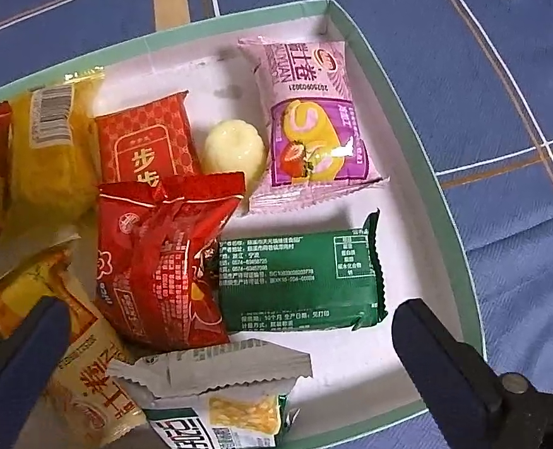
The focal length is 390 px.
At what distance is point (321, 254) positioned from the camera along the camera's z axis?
16.5 cm

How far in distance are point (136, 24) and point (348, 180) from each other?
7.56 inches

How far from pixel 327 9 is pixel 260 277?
170 mm

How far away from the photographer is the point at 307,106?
0.569 ft

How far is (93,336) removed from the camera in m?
0.136

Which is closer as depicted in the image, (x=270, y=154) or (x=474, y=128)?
(x=270, y=154)

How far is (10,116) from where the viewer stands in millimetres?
169

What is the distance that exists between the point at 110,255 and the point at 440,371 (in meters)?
0.120

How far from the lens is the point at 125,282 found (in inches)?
5.34

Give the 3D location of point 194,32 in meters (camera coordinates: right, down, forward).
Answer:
(-0.047, -0.115, 0.209)

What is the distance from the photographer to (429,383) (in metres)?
0.088

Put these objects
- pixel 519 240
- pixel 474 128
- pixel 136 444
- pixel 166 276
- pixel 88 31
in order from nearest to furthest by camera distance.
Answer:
pixel 166 276
pixel 136 444
pixel 519 240
pixel 474 128
pixel 88 31

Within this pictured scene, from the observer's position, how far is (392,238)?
195 millimetres

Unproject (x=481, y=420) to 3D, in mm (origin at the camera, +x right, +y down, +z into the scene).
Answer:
(44, 42, 66)

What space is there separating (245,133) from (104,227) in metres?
0.075

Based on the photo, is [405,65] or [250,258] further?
[405,65]

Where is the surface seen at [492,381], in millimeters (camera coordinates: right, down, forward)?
(48, 35, 71)

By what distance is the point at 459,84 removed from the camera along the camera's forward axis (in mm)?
226

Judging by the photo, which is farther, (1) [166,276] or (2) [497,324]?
(2) [497,324]

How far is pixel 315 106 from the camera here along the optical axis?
0.570ft

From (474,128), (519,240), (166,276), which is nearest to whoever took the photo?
(166,276)

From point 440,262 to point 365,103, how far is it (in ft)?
0.324

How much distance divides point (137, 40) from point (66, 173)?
9.6cm
